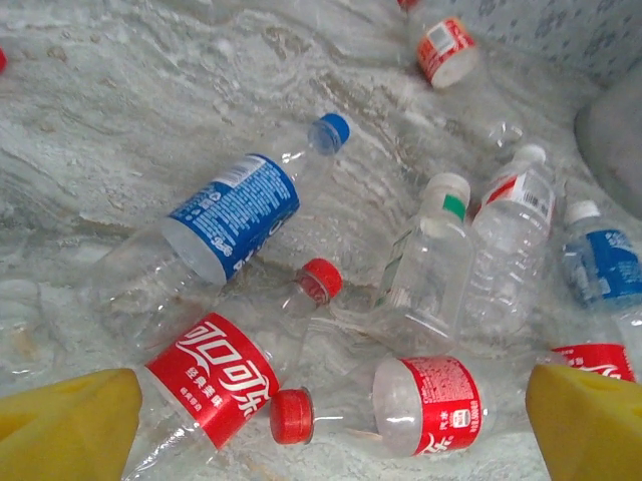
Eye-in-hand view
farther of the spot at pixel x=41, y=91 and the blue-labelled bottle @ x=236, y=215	the spot at pixel x=41, y=91
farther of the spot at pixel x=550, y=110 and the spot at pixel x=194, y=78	the spot at pixel x=550, y=110
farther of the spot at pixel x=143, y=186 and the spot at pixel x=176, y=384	the spot at pixel x=143, y=186
